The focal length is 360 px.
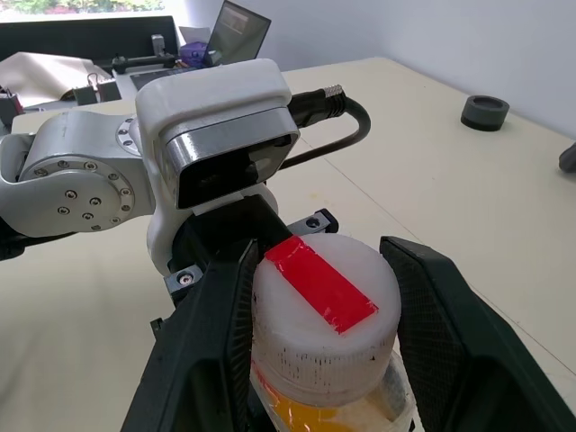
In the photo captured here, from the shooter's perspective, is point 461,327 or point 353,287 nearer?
point 461,327

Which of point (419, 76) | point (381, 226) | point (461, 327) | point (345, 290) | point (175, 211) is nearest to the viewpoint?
point (461, 327)

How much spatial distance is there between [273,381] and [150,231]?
9.9 centimetres

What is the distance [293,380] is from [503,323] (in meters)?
0.046

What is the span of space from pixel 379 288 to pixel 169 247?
102 mm

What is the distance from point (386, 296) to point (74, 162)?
150 mm

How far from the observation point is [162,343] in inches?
2.60

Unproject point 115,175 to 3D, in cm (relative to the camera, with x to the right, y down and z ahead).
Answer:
(-8.2, -2.0, 17.4)

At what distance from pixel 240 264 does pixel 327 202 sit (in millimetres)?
312

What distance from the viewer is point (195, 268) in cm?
13.1

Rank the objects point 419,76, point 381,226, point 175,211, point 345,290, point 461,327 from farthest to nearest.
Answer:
point 419,76 > point 381,226 > point 175,211 > point 345,290 > point 461,327

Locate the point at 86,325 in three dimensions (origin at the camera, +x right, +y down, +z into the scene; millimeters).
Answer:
(-150, 83, 271)

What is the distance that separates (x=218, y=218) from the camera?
0.142 metres

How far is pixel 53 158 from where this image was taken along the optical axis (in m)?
0.161

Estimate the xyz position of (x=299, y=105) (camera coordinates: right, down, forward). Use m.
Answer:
(0.006, -0.039, 0.126)

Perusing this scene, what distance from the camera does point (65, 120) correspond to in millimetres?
179

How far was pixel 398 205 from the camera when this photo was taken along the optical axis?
39.0 centimetres

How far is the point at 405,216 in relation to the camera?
0.377 metres

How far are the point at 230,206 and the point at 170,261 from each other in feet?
0.143

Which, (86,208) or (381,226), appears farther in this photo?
(381,226)

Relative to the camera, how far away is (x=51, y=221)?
6.96 inches

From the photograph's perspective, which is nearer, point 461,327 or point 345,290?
point 461,327

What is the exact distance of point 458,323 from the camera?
63mm
